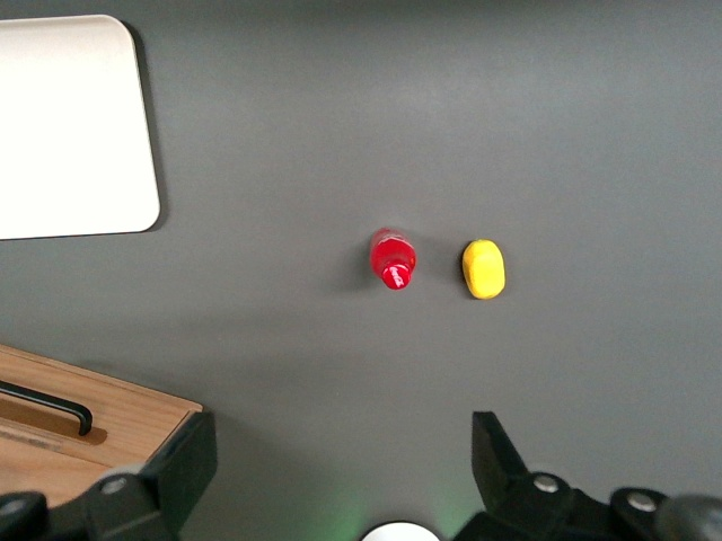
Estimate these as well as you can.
- From the tips of the fingers, how far is it to the bottle? (Unit: cm) Number only.
= 32.8
